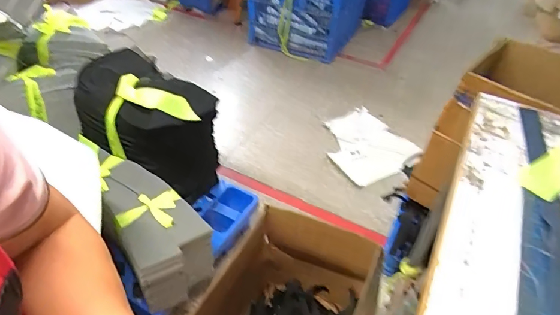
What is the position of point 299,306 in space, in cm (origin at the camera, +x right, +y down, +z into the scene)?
(5.3, 41.1, 105.6)

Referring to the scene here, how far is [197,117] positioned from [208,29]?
74.42 inches

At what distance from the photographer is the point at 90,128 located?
1148 millimetres

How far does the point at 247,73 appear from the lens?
2.361 metres

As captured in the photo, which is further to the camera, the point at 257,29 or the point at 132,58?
the point at 257,29

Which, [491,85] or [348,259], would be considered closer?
[491,85]

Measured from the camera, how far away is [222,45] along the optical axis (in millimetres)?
2543

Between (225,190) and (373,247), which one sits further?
(225,190)

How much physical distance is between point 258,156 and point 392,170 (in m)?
0.590

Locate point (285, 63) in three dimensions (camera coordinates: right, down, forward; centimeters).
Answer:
(3.6, -59.4, 243.4)

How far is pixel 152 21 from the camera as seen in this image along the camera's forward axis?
2.609 metres

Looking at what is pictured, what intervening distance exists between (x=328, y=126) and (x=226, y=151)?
512mm

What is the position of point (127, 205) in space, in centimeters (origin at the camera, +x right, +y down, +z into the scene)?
(-41.8, 13.1, 105.4)

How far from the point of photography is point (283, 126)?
1.974m

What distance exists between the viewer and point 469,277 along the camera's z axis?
1.525 ft

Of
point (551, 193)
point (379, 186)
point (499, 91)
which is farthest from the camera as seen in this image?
point (379, 186)

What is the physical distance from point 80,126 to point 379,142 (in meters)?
1.267

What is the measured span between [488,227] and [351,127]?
137.3 cm

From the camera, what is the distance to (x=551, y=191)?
22.79 inches

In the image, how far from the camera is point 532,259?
1.607 ft

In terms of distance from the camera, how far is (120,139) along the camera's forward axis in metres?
1.092

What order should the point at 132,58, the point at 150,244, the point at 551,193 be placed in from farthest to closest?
the point at 132,58 > the point at 150,244 > the point at 551,193

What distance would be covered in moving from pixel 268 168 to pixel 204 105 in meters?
0.636
